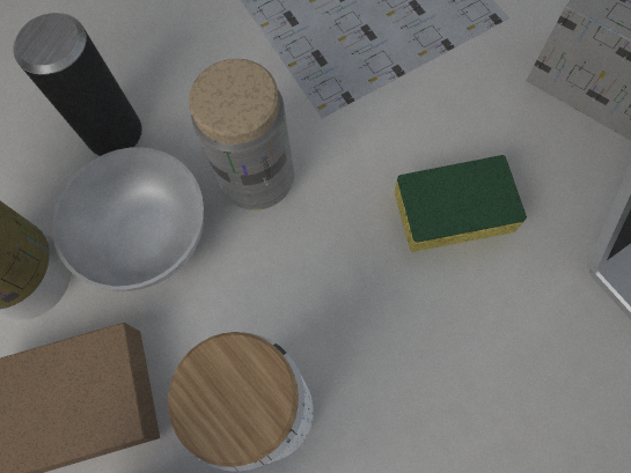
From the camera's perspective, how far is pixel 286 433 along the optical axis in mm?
286

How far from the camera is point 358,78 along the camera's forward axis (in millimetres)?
535

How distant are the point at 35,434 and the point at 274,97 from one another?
29.1 cm

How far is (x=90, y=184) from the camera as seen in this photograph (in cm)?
47.6

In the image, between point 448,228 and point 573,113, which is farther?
point 573,113

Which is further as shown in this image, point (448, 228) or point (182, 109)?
point (182, 109)

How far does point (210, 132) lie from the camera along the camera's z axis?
37.6 cm

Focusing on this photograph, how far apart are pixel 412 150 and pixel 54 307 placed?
0.336 meters

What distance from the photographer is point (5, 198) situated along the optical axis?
50.5cm

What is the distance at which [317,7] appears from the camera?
56.5 centimetres

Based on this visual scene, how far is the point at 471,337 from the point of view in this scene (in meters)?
0.450

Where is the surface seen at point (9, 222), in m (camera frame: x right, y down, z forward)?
(-0.214, -0.010, 0.390)

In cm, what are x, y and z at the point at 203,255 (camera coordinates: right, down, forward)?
(-9.6, 1.6, 48.1)

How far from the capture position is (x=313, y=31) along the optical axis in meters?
0.555

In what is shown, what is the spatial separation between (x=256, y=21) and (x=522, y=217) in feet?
1.044
